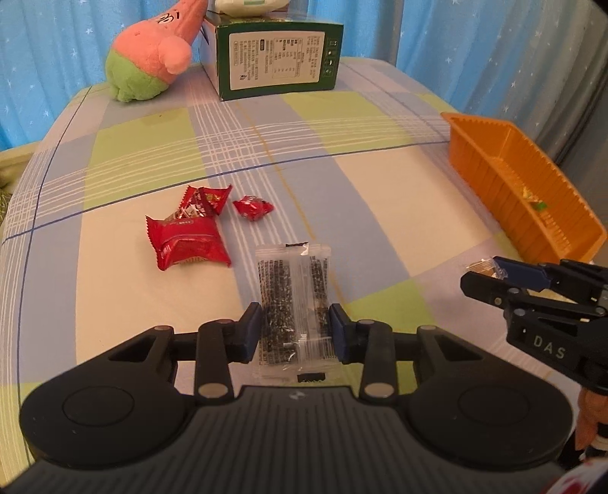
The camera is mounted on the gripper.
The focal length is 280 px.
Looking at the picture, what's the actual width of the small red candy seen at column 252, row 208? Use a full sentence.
Width-wise, the small red candy seen at column 252, row 208 comes in at 0.025 meters.
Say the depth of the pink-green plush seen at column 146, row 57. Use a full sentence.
The scene depth at the pink-green plush seen at column 146, row 57 is 0.329 meters.
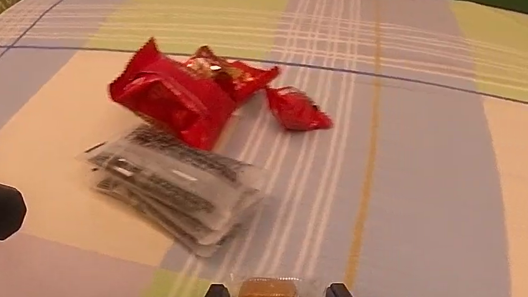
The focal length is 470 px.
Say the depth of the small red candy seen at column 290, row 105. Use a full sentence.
The scene depth at the small red candy seen at column 290, row 105 is 0.247 meters.
